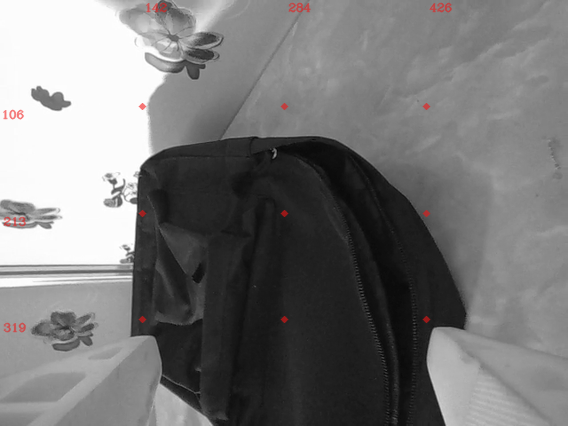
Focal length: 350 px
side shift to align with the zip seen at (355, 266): Right by 1.5 inches.
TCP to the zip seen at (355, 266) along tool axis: 3.9 inches.
